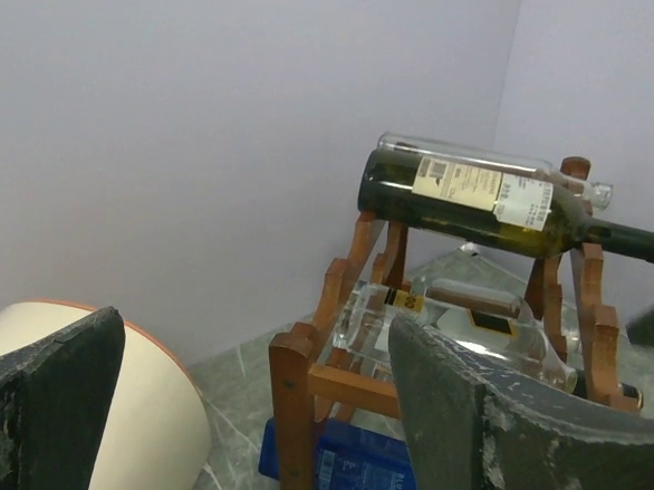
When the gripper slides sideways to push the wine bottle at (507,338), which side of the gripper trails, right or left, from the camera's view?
left
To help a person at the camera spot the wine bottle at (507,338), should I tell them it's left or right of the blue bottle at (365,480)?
right
